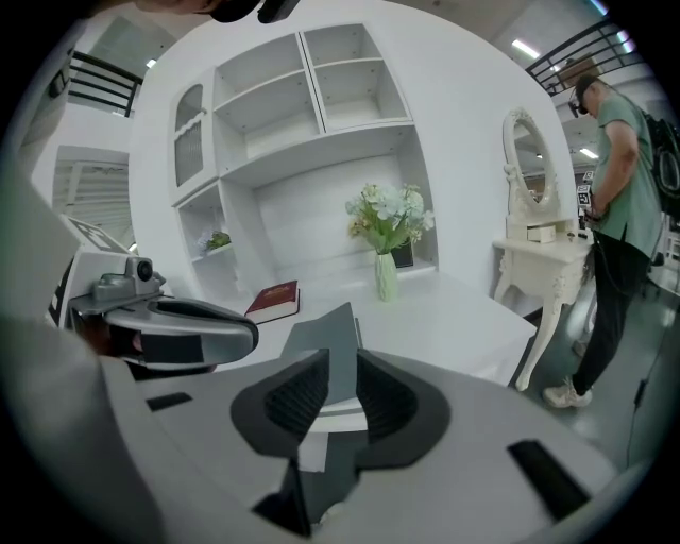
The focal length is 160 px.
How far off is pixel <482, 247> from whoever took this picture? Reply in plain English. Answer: The depth at pixel <482, 247> is 0.725 m.
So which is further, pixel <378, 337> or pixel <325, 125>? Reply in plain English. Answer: Of the two, pixel <378, 337> and pixel <325, 125>, the farther is pixel <325, 125>.
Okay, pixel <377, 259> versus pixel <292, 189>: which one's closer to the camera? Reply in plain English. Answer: Of pixel <377, 259> and pixel <292, 189>, the camera is closer to pixel <377, 259>.
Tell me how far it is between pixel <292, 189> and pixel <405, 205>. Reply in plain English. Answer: As the crow flies, pixel <292, 189> to pixel <405, 205> is 0.612 m.
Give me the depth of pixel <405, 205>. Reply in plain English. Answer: The camera sees pixel <405, 205> at a depth of 0.272 m.
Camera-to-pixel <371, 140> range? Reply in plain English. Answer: The distance between the lens and pixel <371, 140> is 0.487 m.
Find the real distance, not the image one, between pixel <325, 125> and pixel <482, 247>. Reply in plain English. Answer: The distance of pixel <325, 125> from pixel <482, 247> is about 0.954 m.
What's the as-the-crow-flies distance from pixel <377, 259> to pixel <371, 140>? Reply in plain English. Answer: The Euclidean distance from pixel <377, 259> to pixel <371, 140> measures 0.462 m.
